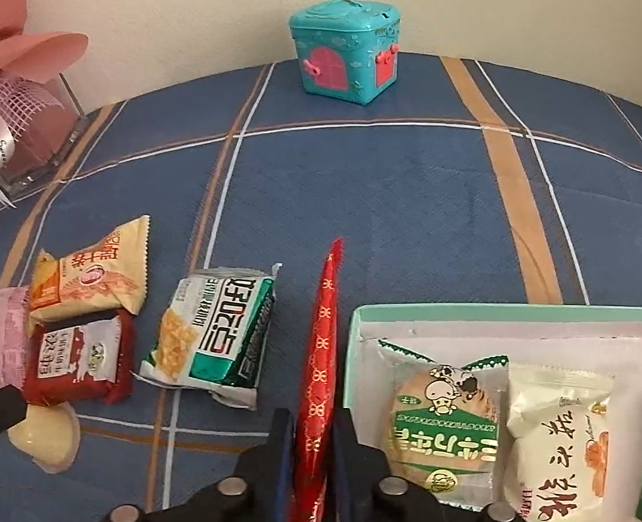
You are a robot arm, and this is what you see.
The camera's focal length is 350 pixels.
Is the camera more than 10 inches away from pixel x=244, y=369? Yes or no? -> No.
What distance is pixel x=145, y=439 from the camera at in inches? Leave out the unit. -> 5.9
Report the depth value at pixel x=534, y=226. In inches, please. Leave out the unit. -> 7.9
Camera distance of pixel x=534, y=232 in inches? Leave out the unit. -> 7.8
Distance of pixel x=288, y=462 from the lens in inches? Leave out the unit. -> 3.5
please estimate depth for pixel x=397, y=254
In inches, please. Leave out the unit. -> 7.7
